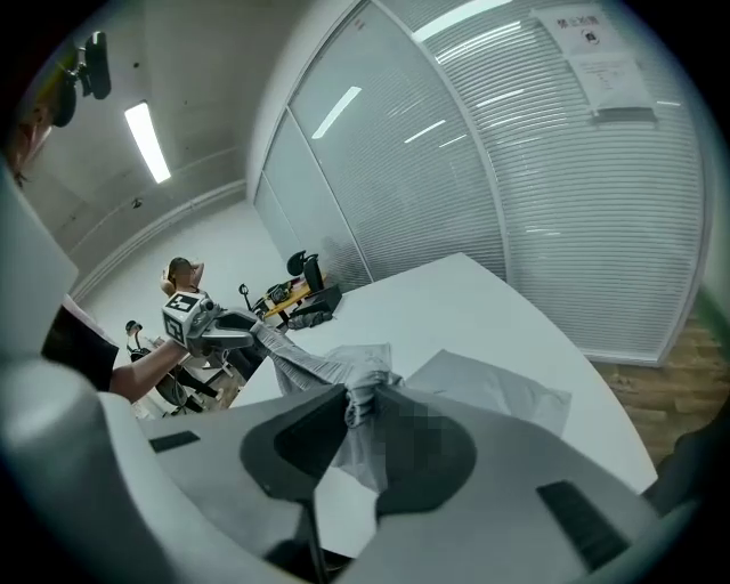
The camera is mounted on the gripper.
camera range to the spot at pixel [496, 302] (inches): 16.2
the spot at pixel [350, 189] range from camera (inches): 45.0
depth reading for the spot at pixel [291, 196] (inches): 64.9
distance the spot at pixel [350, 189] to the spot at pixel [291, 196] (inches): 35.9
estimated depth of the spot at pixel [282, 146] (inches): 50.3
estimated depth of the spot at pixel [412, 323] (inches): 19.8
